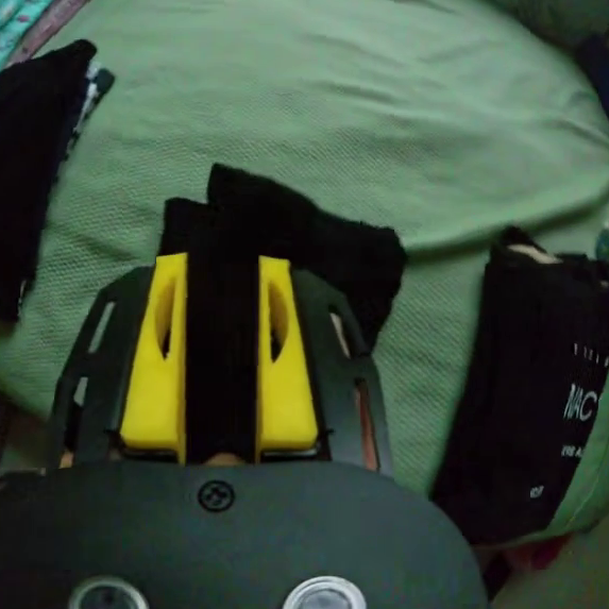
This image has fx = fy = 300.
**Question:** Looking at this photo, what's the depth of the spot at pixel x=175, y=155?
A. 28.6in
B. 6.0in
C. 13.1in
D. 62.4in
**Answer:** C.

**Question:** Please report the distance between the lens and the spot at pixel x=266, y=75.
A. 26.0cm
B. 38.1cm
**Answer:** B.

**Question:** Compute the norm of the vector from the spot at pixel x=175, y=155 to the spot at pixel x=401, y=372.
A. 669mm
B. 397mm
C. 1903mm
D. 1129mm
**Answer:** B.

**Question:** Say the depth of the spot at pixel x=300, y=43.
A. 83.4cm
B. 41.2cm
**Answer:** B.

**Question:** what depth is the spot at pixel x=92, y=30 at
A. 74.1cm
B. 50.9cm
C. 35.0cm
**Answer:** C.

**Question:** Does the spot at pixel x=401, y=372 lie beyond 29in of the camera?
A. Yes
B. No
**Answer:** B.

